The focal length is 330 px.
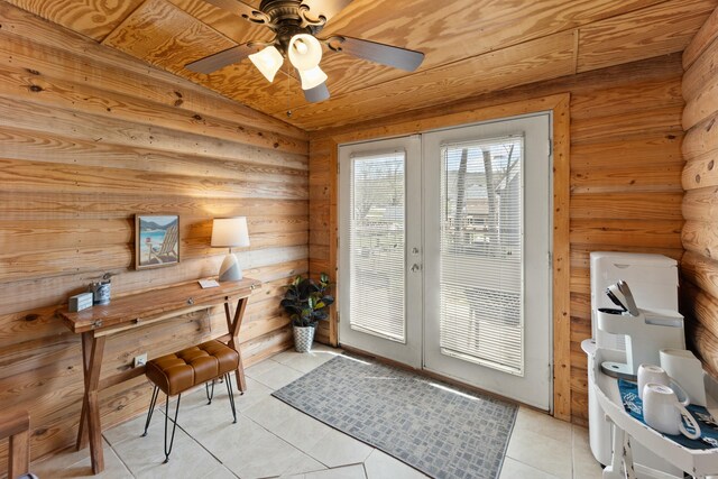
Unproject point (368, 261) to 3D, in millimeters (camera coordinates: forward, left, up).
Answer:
(3332, -97, -229)

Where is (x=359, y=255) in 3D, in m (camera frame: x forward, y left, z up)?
(3.39, -0.01, -0.16)

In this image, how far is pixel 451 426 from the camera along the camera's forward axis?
7.50 ft

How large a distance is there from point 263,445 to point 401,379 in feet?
4.23

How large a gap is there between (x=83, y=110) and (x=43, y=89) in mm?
202

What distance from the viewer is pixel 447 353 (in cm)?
285

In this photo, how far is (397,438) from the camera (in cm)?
218

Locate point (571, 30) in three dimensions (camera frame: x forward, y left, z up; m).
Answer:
(1.78, -1.16, 1.14)

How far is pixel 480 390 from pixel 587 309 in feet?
3.48

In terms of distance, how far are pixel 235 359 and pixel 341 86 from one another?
2208 millimetres

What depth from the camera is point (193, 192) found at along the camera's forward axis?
2730 millimetres

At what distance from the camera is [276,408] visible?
2.50 m

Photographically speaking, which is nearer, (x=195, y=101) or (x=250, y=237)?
(x=195, y=101)

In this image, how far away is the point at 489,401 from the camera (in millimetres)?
2594

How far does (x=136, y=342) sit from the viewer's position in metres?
2.43

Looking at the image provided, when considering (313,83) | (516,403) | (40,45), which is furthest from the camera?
(516,403)

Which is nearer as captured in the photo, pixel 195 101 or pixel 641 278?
pixel 641 278

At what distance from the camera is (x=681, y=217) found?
196 cm

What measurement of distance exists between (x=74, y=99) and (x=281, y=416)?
2.54 metres

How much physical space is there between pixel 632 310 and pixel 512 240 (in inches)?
42.0

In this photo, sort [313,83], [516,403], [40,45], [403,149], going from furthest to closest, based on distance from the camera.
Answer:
1. [403,149]
2. [516,403]
3. [40,45]
4. [313,83]

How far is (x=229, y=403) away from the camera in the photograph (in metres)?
2.58

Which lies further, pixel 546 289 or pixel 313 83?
pixel 546 289
